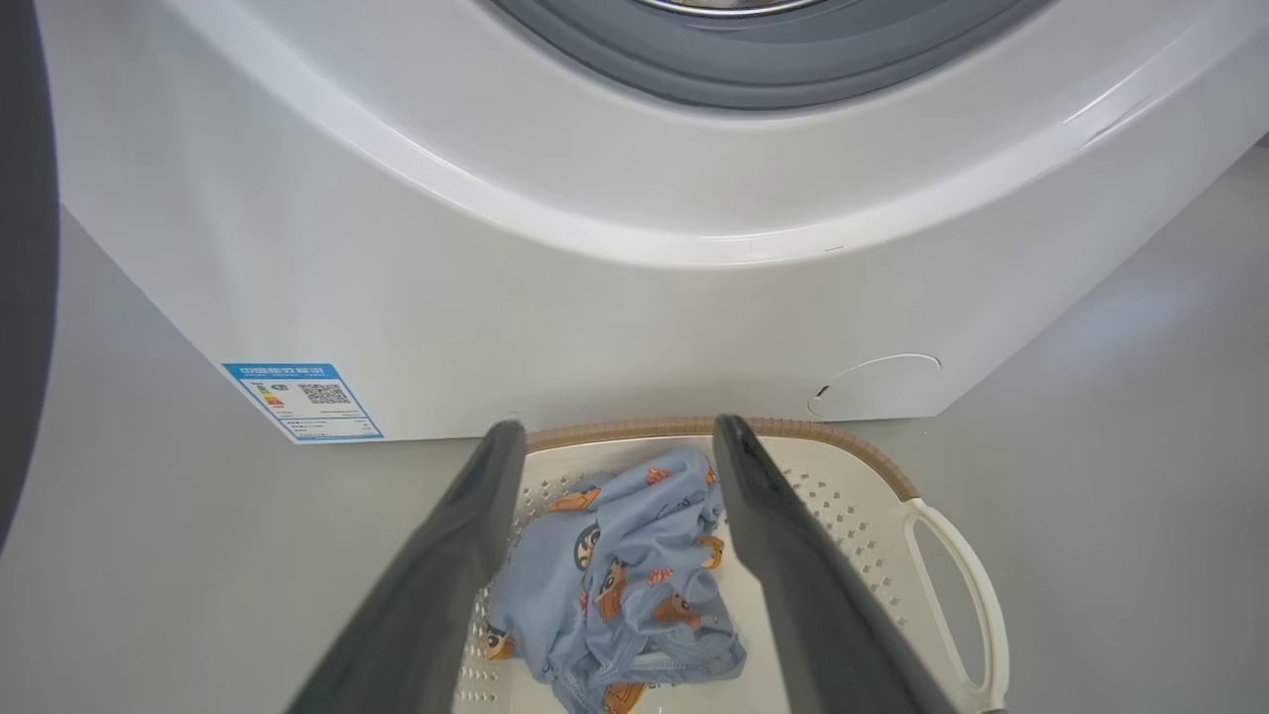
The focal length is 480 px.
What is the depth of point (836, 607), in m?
0.06
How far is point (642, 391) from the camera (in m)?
0.36
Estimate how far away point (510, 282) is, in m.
0.24
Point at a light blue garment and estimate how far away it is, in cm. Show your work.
Pixel: (601, 578)
Edge pixels: (488, 623), (702, 564)
Apparent size = sqrt((702 - 488)**2 + (623 - 564)**2) = 222 px
True size ~ 12.2 cm
Depth = focal length * true size / apparent size = 480 * 12.2 / 222 = 26.4 cm
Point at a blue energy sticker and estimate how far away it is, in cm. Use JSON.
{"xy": [301, 393], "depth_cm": 28.9}
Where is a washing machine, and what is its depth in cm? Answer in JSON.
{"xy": [473, 211], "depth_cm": 20.4}
